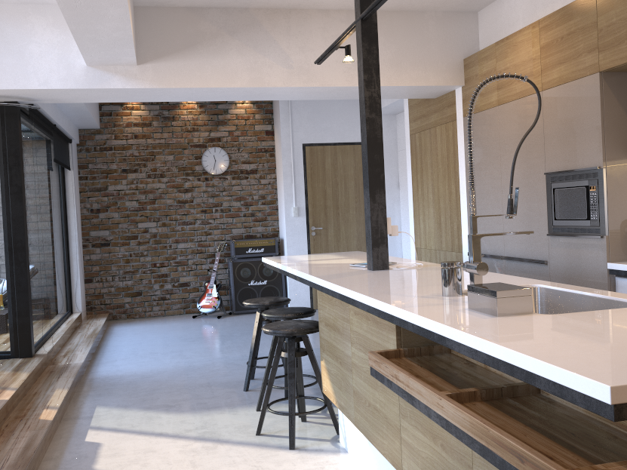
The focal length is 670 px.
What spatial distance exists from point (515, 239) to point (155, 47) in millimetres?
3064

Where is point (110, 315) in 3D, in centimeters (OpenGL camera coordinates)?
(-257, -102, -847)

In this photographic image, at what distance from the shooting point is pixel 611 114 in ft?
12.9

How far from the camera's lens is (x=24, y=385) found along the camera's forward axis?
15.0ft

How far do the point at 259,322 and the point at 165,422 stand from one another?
103cm

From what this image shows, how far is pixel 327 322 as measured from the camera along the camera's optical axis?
3.42m

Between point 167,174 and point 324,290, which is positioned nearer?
point 324,290

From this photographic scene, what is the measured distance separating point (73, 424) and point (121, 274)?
4434 mm

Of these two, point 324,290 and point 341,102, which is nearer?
point 324,290

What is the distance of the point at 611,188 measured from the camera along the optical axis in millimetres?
3958

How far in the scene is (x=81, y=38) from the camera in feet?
13.8

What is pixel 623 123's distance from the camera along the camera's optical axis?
3963 mm

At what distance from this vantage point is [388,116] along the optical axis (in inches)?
345

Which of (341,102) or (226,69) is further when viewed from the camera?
(341,102)

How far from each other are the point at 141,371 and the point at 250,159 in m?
3.94

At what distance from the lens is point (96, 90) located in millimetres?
5041

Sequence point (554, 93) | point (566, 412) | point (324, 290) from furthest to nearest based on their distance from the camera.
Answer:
point (554, 93) > point (324, 290) > point (566, 412)

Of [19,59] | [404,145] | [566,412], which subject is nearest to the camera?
[566,412]

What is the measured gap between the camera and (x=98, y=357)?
622 cm

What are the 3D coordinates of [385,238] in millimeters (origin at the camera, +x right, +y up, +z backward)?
(410, -21, -3787)

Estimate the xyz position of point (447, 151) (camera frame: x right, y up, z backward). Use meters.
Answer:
(1.20, 0.76, -6.03)

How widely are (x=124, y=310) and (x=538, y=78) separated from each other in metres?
5.94

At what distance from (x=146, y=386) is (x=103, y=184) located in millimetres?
4043
